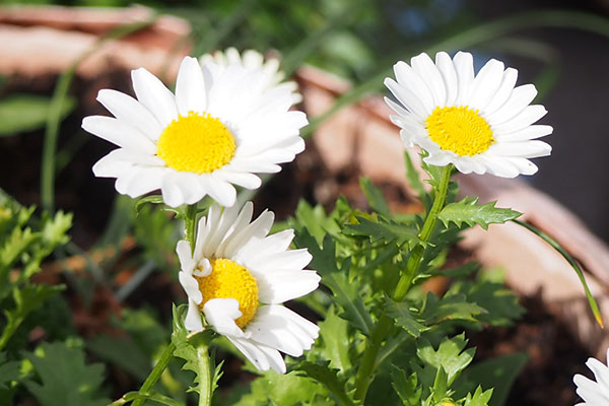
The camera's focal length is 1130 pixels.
**Question:** how wide the yellow disc floret at [196, 144] is (cm)?
**Answer:** 1.4 centimetres.

**Question:** Can you estimate how long the white daisy flower at [196, 132] is (cm)?
**Answer:** 3.9 centimetres.

